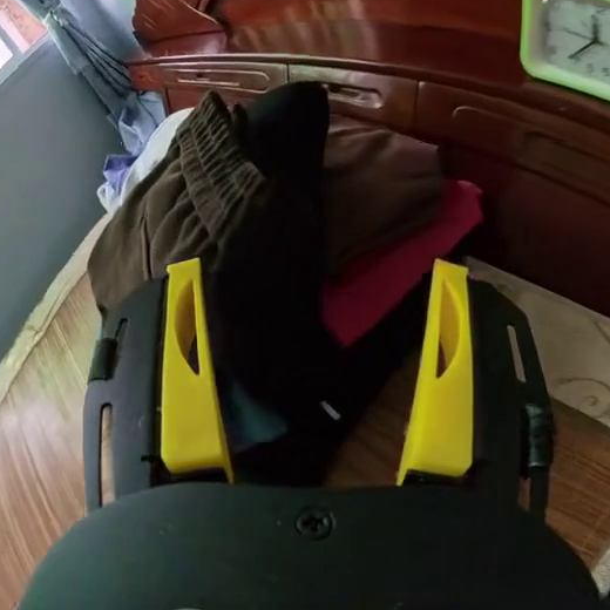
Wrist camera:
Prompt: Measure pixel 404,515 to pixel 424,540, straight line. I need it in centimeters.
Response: It's about 0.6 cm.

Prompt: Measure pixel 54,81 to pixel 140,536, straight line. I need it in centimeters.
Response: It's about 191.6 cm.

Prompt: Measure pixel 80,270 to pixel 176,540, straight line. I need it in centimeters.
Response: It's about 110.8 cm.

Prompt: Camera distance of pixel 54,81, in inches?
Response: Looks like 42.5 in.

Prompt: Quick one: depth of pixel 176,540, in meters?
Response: That's 0.047 m.

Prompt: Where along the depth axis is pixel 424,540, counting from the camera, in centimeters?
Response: Looks like 4.7 cm.

